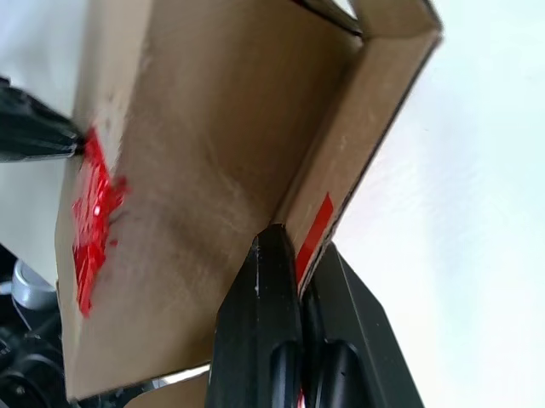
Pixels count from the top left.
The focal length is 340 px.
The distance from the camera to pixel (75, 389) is 98 millimeters.
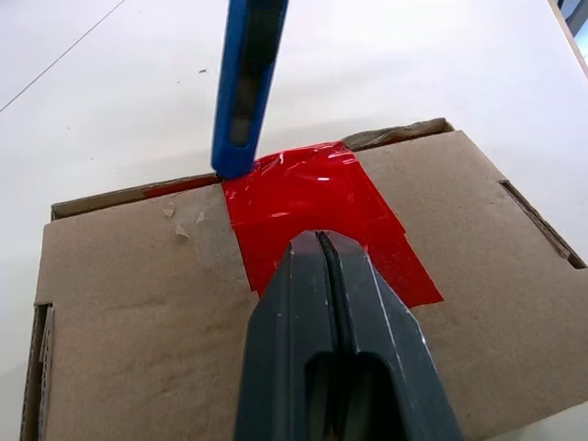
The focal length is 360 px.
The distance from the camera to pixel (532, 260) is 100 millimeters.
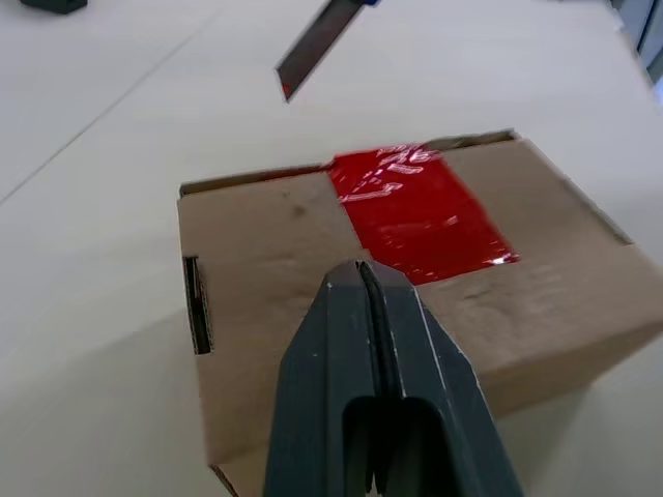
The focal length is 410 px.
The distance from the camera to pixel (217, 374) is 92 millimeters.
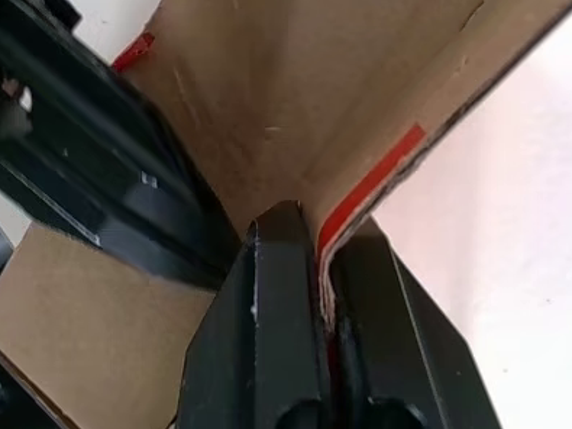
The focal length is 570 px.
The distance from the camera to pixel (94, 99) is 104 millimeters.
